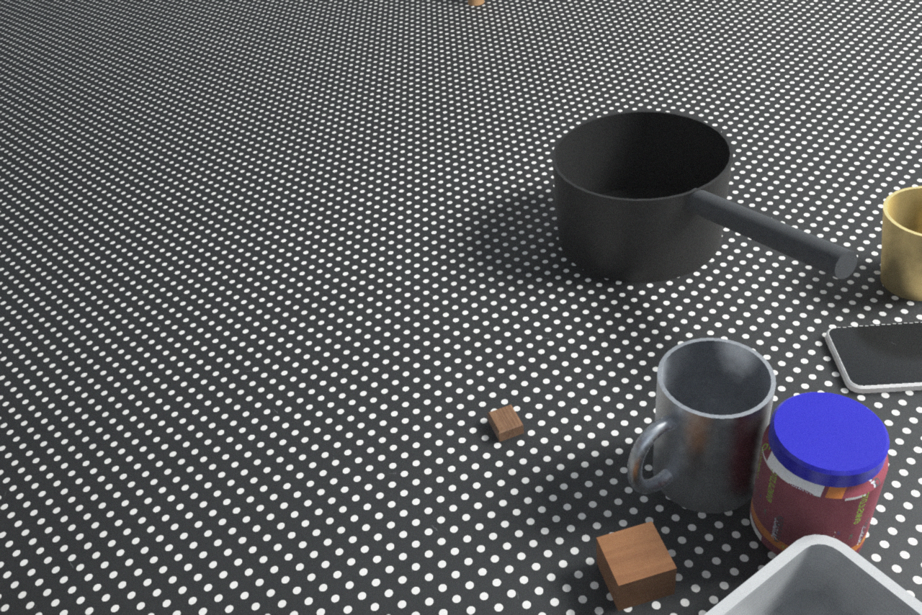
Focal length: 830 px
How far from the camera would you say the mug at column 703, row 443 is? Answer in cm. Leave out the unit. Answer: 55.0
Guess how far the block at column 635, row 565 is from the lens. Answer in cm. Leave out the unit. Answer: 53.6
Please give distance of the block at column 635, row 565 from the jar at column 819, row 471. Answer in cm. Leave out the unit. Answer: 12.9
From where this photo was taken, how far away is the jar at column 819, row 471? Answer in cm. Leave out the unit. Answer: 49.3
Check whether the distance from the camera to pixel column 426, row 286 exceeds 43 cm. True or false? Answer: True.
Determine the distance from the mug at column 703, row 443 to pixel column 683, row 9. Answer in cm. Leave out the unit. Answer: 94.5
